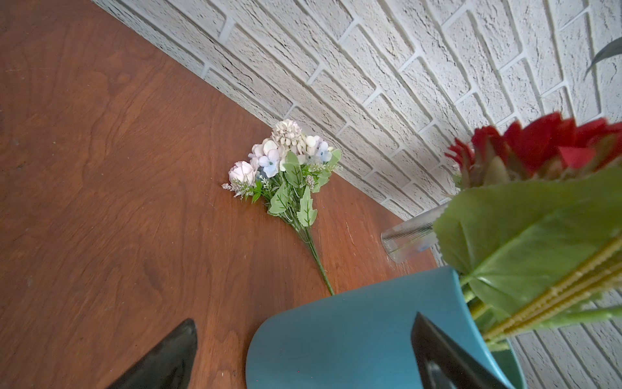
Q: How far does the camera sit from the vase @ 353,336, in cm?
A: approximately 15.2 cm
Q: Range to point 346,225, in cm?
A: approximately 50.4 cm
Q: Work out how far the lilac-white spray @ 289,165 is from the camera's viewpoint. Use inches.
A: approximately 13.4 in
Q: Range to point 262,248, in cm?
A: approximately 31.9 cm
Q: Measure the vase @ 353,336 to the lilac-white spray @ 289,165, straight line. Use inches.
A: approximately 9.6 in
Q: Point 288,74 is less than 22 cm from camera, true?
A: no
